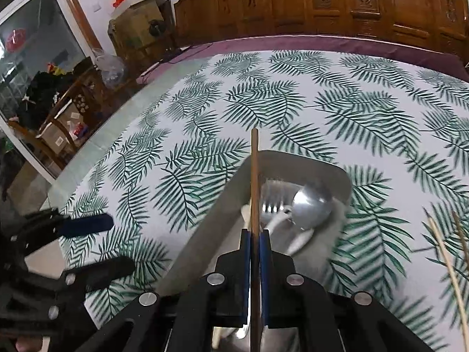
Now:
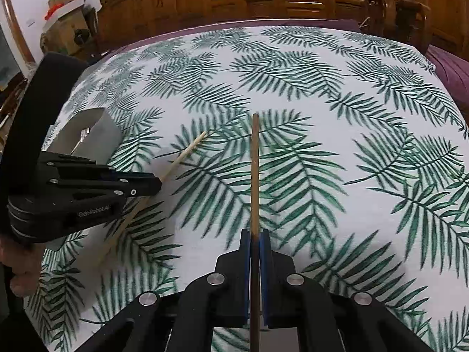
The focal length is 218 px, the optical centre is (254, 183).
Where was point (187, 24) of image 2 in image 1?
[285, 31]
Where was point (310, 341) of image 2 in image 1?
on the gripper
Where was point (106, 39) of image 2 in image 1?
[185, 34]
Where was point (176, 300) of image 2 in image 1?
on the gripper
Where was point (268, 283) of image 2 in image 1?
on the gripper
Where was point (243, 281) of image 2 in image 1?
on the gripper
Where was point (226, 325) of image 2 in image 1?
on the gripper
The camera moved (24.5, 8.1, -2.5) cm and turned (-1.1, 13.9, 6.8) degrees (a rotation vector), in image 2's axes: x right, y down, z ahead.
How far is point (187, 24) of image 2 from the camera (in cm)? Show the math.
Same point in image 1: (285, 31)
Lens distortion: too large to triangulate
Depth: about 108.5 cm
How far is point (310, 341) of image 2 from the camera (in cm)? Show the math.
Same point in image 1: it moves with the camera, so can't triangulate
Depth: about 5.0 cm
